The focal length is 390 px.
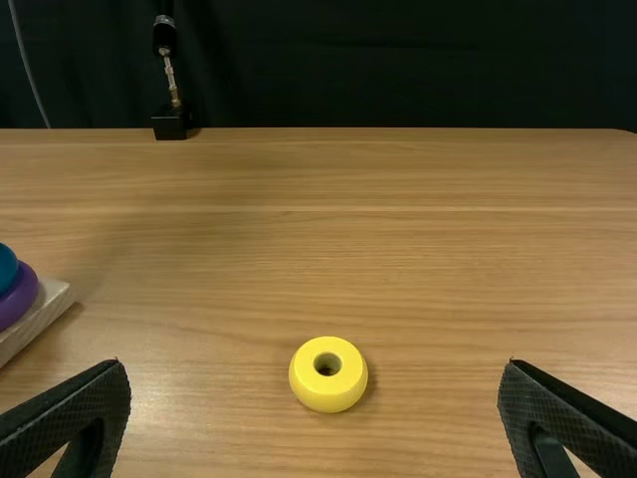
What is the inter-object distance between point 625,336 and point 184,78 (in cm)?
70.3

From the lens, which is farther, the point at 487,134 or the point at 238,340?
the point at 487,134

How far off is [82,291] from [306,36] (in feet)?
1.69

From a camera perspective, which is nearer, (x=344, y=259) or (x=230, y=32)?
(x=344, y=259)

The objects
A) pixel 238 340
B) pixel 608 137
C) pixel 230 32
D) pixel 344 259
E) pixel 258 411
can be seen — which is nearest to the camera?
pixel 258 411

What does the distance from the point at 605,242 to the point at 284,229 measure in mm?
310

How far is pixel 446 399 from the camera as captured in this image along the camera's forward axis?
242 millimetres

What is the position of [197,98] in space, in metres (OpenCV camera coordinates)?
(-0.208, -0.259, 0.697)

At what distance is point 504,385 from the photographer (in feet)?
0.30

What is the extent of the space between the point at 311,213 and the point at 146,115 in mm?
475

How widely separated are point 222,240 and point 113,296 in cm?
10.7

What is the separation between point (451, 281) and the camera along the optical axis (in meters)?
0.33

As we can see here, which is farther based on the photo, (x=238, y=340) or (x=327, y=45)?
(x=327, y=45)

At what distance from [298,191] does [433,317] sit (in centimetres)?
21.9

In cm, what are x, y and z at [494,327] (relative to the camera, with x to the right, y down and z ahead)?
(13.6, 6.5, 28.7)

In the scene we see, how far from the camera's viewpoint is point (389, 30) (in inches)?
24.00

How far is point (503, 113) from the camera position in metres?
0.67

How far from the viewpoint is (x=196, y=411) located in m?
0.24

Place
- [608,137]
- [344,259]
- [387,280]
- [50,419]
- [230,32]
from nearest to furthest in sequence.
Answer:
[50,419]
[387,280]
[344,259]
[608,137]
[230,32]

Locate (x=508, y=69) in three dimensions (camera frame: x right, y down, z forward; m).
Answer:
(0.321, -0.281, 0.627)

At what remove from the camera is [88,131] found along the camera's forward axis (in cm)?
60.1

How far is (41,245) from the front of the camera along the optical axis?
37.2 centimetres

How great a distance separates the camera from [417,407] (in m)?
0.24
